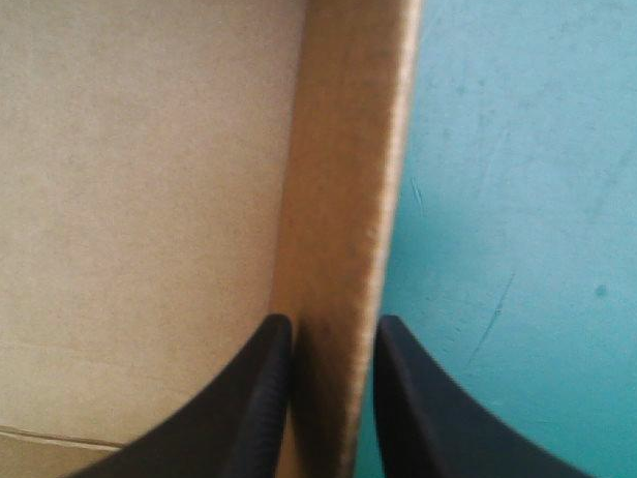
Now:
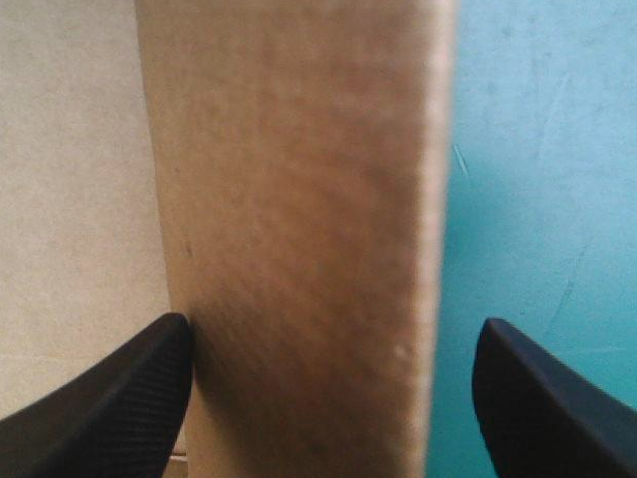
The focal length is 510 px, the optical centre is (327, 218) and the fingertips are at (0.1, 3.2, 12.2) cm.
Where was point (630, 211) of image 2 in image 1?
[550, 247]
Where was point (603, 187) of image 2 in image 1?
[529, 224]
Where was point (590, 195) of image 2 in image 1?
[519, 229]
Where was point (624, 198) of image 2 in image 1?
[546, 235]
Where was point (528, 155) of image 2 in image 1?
[472, 192]
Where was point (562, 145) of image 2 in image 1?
[498, 186]
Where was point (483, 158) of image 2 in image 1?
[435, 191]
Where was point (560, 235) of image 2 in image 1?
[493, 262]
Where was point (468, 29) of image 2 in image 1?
[431, 85]
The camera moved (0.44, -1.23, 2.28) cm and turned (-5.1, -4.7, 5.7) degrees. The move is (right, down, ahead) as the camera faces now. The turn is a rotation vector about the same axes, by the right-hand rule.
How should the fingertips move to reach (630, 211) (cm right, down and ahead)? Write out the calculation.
Match in image 1: (550, 247)
Lens distortion: small
With the camera's turn undone = (550, 247) rotated by (5.1, 4.7, -5.7) degrees = (602, 177)
Parallax in y = 177 - 211 = -34 px
Pixels from centre = 177 - 218 = -41 px
Depth = (focal length × move down - pixels from centre × move ahead) / parallax = (510 × (-1.23) - (-41) × 2.28) / (-34) = (-627.3 - (-93.48)) / (-34) = -533.82 / (-34) = 15.7 cm
Right of the camera = (x - centre x) × depth / focal length = (630 - 327) × 15.7 / 510 = 9.3 cm
Down from the camera = (y - centre y) × depth / focal length = (211 - 218) × 15.7 / 510 = -0.2 cm
Offset = (right, down, depth) - fingertips = (9.3, -0.2, 15.7) - (0.1, 3.2, 12.2) = (9.2, -3.4, 3.5) cm
Would closing now pinch that exact spot? no
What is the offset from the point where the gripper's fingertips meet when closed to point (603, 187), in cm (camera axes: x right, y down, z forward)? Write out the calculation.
Match in image 1: (529, 224)
Lens distortion: small
With the camera's turn undone = (529, 224) rotated by (5.1, 4.7, -5.7) degrees = (577, 155)
Parallax in y = 155 - 187 = -32 px
Pixels from centre = 155 - 218 = -63 px
Depth = (focal length × move down - pixels from centre × move ahead) / parallax = (510 × (-1.23) - (-63) × 2.28) / (-32) = (-627.3 - (-143.64)) / (-32) = -483.66 / (-32) = 15.1 cm
Right of the camera = (x - centre x) × depth / focal length = (603 - 327) × 15.1 / 510 = 8.2 cm
Down from the camera = (y - centre y) × depth / focal length = (187 - 218) × 15.1 / 510 = -0.9 cm
Offset = (right, down, depth) - fingertips = (8.2, -0.9, 15.1) - (0.1, 3.2, 12.2) = (8.1, -4.1, 2.9) cm
Would closing now pinch that exact spot? no
